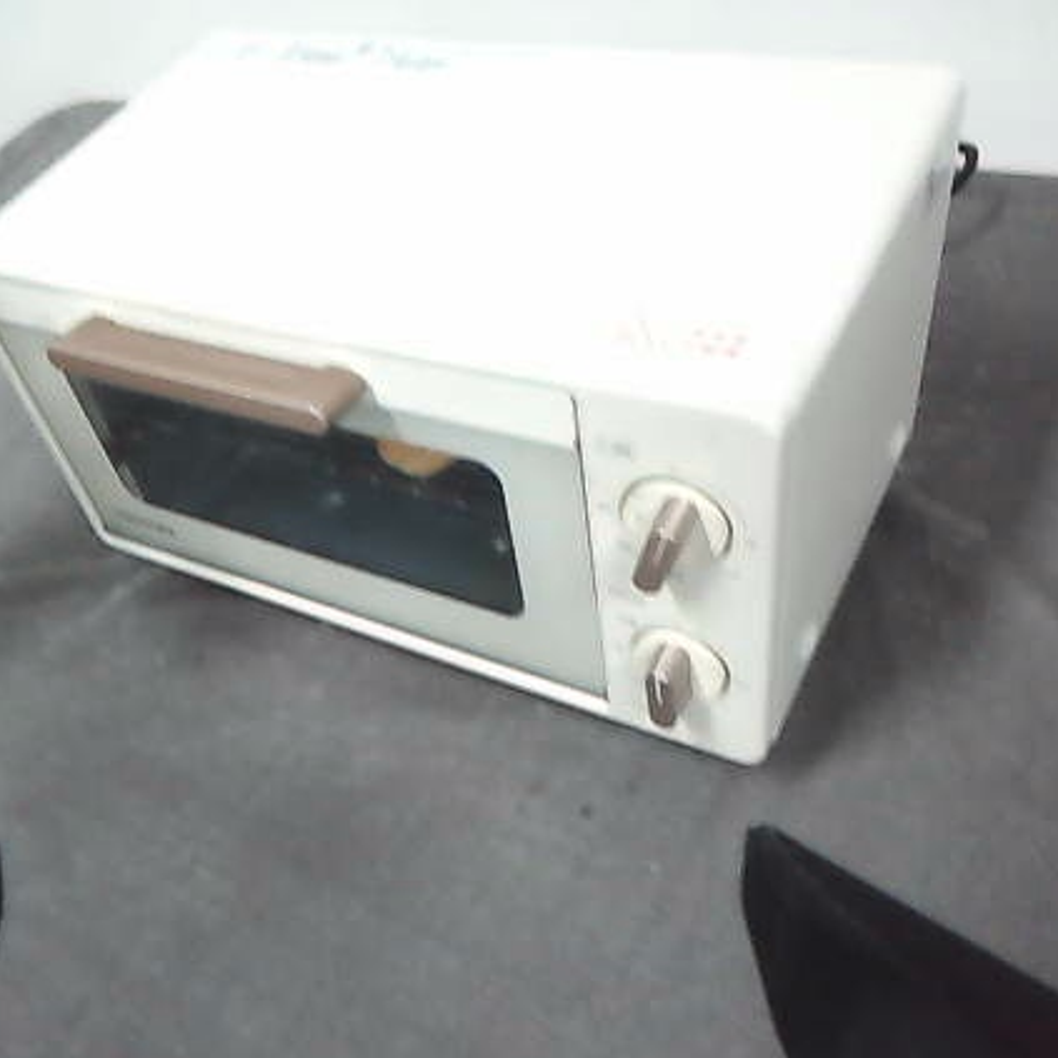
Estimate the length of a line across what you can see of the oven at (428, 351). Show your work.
True size ~ 27.4 cm
Endpoints: (335, 624), (531, 51)
Size in pixels = sqrt((531 - 335)**2 + (624 - 51)**2) = 606 px
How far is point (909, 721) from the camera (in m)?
0.475
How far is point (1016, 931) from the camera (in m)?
0.410
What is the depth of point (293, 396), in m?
0.396
